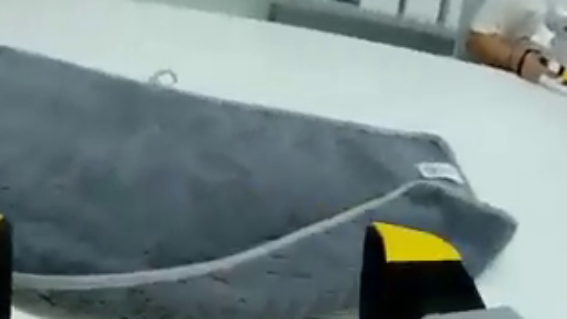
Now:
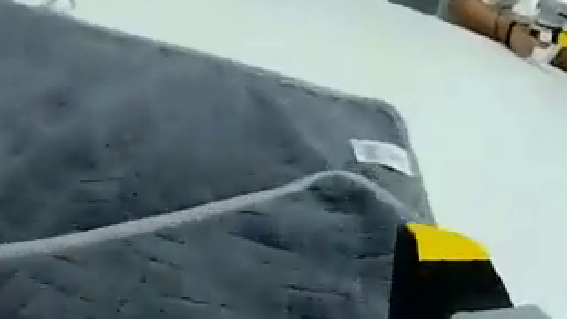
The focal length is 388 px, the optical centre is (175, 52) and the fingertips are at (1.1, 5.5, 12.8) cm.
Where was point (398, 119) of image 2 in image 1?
[445, 146]
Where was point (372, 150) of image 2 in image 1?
[433, 169]
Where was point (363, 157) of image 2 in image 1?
[428, 174]
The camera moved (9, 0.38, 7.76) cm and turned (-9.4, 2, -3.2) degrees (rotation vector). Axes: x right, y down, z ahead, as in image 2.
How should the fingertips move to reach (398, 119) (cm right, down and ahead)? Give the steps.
Same point in image 1: (445, 146)
Lens distortion: too large to triangulate
Depth by eye: about 30.0 cm
Right of the camera: about 19.8 cm
Down from the camera: about 6.0 cm
From the fingertips = (right, down, depth) - fingertips = (19.8, 6.0, 30.0) - (1.1, 5.5, 12.8) = (18.7, 0.5, 17.2) cm
Between the fingers? no
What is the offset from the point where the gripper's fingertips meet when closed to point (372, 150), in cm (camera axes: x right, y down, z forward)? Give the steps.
Same point in image 1: (433, 169)
Lens distortion: too large to triangulate
Depth by eye: about 25.6 cm
Right of the camera: about 14.7 cm
Down from the camera: about 7.3 cm
From the fingertips = (right, down, depth) - fingertips = (14.7, 7.3, 25.6) - (1.1, 5.5, 12.8) = (13.6, 1.8, 12.8) cm
Between the fingers? no
